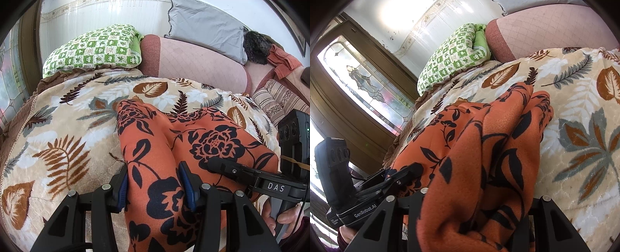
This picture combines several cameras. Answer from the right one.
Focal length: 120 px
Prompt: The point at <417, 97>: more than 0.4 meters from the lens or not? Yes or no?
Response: Yes.

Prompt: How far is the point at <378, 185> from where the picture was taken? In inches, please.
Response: Maybe 3.9 inches.

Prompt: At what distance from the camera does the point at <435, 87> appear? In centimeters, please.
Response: 53.5 centimeters or so.

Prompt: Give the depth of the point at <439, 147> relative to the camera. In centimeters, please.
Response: Depth: 17.8 centimeters.

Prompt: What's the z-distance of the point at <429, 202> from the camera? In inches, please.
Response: It's roughly 2.1 inches from the lens.

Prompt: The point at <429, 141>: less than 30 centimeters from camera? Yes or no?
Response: Yes.

